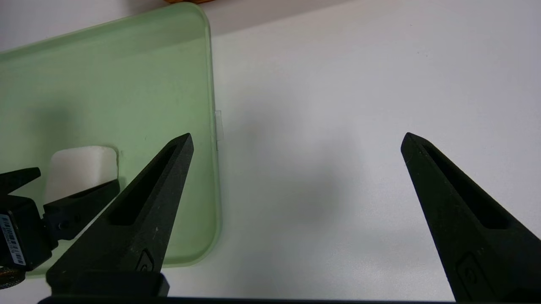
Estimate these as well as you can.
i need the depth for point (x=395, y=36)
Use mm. 252 millimeters
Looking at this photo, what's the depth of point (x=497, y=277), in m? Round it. 0.06 meters
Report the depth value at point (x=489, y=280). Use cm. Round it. 6 centimeters
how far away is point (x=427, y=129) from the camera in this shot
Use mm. 227 millimeters
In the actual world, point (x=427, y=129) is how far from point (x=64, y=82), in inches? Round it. 16 inches
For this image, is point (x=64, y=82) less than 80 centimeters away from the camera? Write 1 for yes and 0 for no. 1
